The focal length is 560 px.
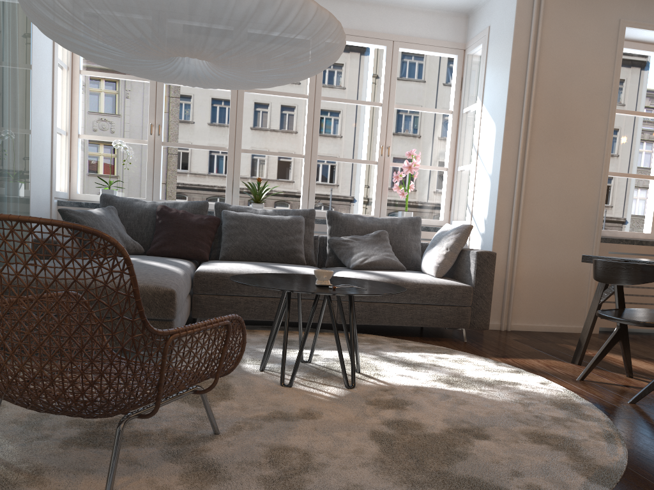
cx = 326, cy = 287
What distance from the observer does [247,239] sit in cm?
430

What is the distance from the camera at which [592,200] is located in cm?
464

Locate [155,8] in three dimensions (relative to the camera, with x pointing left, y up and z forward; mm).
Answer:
(640, 1042, 2109)

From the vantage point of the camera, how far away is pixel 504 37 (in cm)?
451

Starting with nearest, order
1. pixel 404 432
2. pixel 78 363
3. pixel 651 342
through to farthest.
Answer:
pixel 78 363 < pixel 404 432 < pixel 651 342

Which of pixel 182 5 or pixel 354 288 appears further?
pixel 354 288

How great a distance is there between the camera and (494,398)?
8.51 feet

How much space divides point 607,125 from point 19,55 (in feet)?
14.3

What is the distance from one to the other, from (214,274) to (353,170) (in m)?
55.0

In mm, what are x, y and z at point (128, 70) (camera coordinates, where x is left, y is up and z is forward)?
(990, 1084, 2821)

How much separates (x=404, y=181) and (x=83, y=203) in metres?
51.3

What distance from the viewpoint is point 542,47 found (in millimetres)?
4419

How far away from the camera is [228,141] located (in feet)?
16.5

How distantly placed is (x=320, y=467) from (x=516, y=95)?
12.2 ft

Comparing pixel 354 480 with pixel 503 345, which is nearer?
pixel 354 480

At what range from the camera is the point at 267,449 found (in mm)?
1837

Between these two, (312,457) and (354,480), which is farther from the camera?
(312,457)

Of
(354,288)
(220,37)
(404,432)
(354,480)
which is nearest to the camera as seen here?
(354,480)

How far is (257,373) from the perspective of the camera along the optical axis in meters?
2.74

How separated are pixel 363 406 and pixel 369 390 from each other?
0.76ft

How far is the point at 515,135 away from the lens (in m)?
4.47

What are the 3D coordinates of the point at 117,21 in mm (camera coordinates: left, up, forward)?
(818, 1042, 2209)

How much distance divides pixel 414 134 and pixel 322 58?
53334 millimetres
